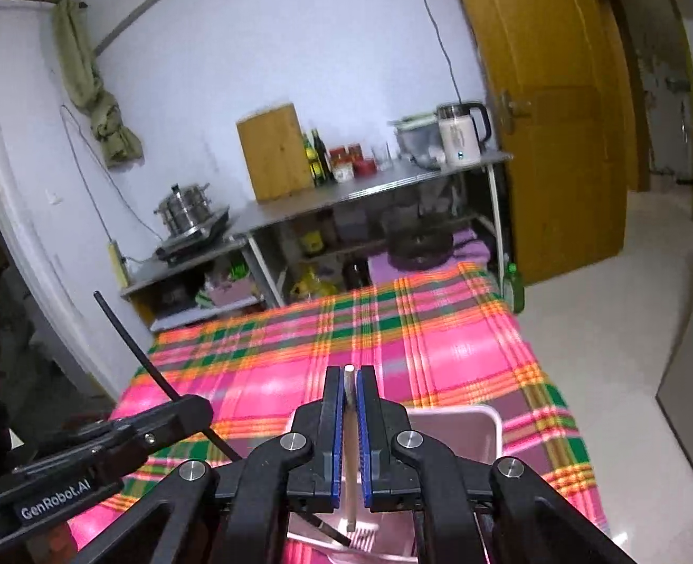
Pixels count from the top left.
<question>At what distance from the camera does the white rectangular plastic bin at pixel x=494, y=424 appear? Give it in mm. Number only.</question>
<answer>173</answer>
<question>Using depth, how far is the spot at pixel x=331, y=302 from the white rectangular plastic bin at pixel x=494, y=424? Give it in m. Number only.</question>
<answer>0.457</answer>
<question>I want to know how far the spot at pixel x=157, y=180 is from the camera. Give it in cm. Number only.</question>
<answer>152.4</answer>
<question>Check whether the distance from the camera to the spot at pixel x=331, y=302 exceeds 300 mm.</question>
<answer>Yes</answer>
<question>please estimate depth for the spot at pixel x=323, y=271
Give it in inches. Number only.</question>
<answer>67.3</answer>
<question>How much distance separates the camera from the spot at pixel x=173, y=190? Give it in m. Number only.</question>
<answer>1.299</answer>
